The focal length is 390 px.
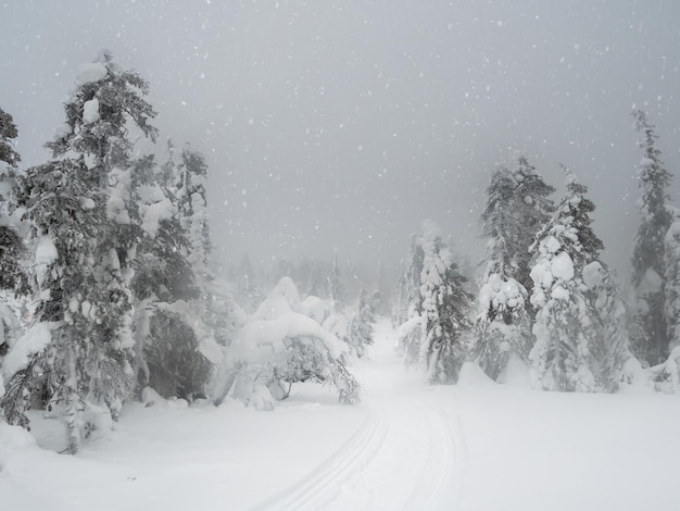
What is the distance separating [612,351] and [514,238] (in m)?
7.29

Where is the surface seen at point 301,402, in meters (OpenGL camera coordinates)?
(-1.80, -6.86, -18.00)

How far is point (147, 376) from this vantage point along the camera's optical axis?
52.4ft

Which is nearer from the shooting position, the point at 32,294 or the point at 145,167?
the point at 32,294

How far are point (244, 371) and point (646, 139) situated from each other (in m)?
25.0

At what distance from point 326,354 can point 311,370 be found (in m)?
1.10

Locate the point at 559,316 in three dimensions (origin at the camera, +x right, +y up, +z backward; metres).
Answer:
(9.83, -2.74, -17.25)

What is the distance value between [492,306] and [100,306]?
60.7 ft

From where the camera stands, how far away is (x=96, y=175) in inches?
444

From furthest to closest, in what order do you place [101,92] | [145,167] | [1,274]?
1. [145,167]
2. [101,92]
3. [1,274]

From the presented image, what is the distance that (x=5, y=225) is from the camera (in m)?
8.90

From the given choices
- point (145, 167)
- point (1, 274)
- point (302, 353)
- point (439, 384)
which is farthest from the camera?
point (439, 384)

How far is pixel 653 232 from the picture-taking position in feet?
74.2

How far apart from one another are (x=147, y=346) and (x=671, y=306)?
25821 mm

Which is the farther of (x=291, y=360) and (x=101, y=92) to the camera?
(x=291, y=360)

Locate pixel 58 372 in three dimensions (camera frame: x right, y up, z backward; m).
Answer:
(-7.01, -2.90, -9.60)

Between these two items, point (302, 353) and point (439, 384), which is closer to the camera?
point (302, 353)

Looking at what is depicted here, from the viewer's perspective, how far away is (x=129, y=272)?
1225 centimetres

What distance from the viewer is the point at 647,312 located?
23141 mm

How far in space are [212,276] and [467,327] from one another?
52.2 ft

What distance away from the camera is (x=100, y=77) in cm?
1106

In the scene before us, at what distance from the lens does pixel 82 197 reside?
9586 millimetres

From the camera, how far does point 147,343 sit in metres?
15.3
